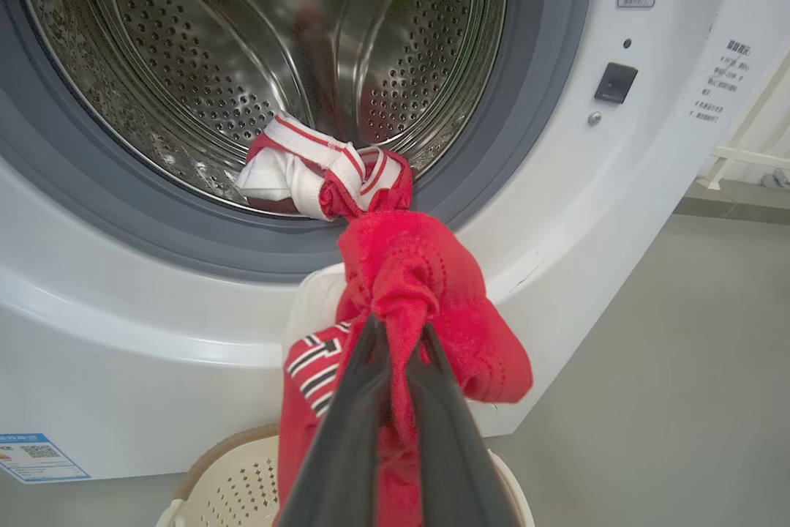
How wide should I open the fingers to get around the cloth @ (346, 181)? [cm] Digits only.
6.2
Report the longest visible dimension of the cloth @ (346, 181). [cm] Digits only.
14.6
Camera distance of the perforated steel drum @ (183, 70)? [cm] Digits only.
47.4
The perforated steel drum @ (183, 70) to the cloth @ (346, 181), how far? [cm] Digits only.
40.9
